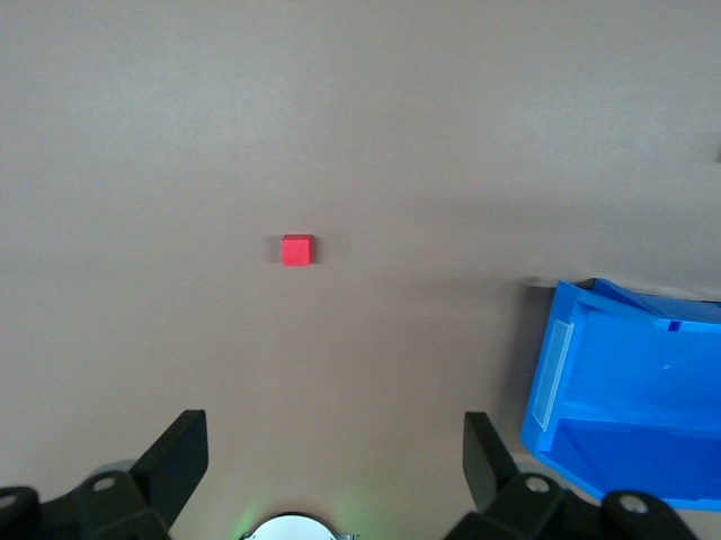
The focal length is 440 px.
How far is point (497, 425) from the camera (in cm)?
64.8
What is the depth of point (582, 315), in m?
0.532
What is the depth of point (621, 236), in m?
0.577
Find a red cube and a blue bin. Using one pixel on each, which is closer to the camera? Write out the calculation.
Red cube: pixel (296, 246), depth ≈ 54.6 cm
Blue bin: pixel (624, 410), depth ≈ 64.2 cm
Compare the depths: 54.6 < 64.2
Closer: red cube
